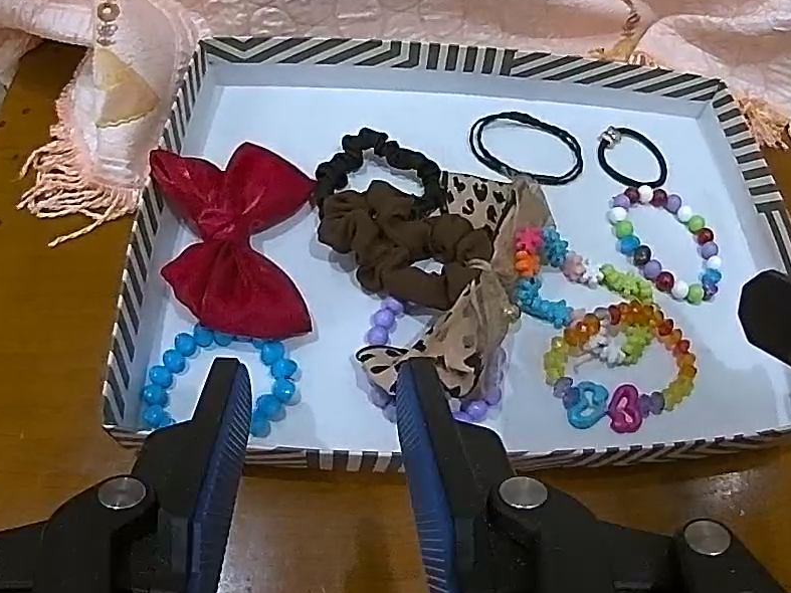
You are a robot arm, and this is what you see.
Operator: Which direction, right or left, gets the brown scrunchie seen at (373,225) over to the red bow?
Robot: Left.
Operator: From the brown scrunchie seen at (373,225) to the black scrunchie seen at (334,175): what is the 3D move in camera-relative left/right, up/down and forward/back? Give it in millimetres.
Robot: Left 17 mm / up 25 mm / forward 39 mm.
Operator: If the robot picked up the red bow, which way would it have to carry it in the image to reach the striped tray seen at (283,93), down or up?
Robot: Up.
